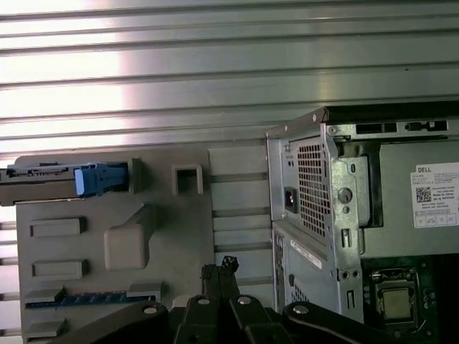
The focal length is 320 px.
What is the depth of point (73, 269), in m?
0.345
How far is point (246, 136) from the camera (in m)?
0.372
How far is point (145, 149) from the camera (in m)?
0.370
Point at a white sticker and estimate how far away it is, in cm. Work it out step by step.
Location: (434, 181)
Endpoints: (434, 164), (437, 226)
Size in pixels = √((437 - 434)² + (226 - 164)²) = 62 px
Physical size ≈ 4.2 cm
Depth = focal length · physical size / size in pixels = 320 · 4.2 / 62 = 21.7 cm
